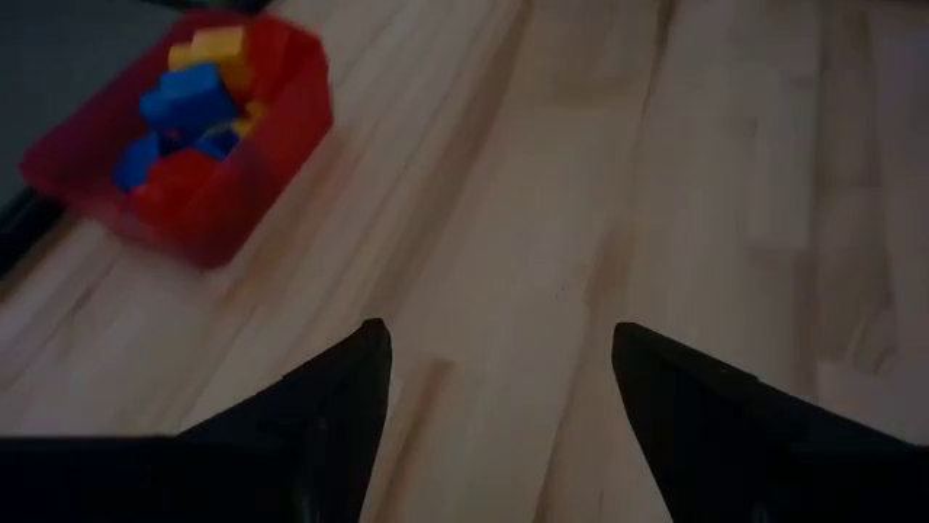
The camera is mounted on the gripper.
What depth does the camera see the red bin seen at (218, 146) at? (Unit: inches) Roughly is fine. Just the number. Answer: 12
Test item: indicate whether the red bin seen at (218, 146) is located left or right of the gripper. Answer: left
